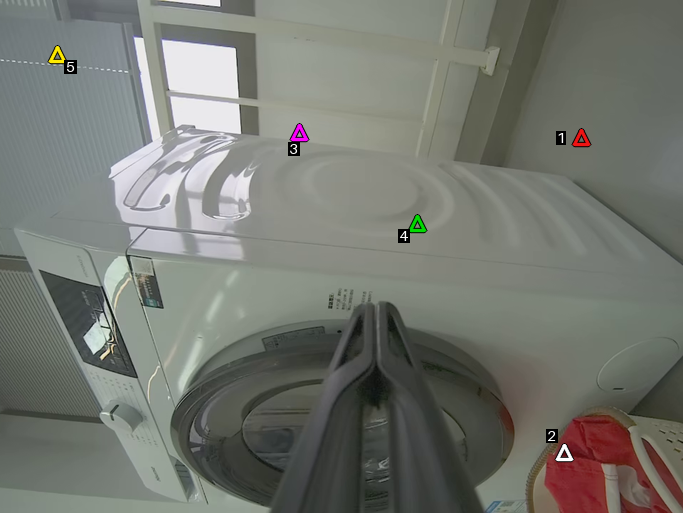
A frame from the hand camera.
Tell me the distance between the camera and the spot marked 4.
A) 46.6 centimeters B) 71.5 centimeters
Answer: A
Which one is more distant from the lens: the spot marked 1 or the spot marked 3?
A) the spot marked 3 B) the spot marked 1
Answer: A
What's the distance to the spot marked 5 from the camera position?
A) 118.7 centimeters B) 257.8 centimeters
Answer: A
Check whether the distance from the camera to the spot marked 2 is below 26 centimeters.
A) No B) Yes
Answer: A
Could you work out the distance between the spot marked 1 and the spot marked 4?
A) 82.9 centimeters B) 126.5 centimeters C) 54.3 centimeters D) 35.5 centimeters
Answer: C
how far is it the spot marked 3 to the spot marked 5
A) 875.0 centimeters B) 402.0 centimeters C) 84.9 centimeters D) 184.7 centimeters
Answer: C
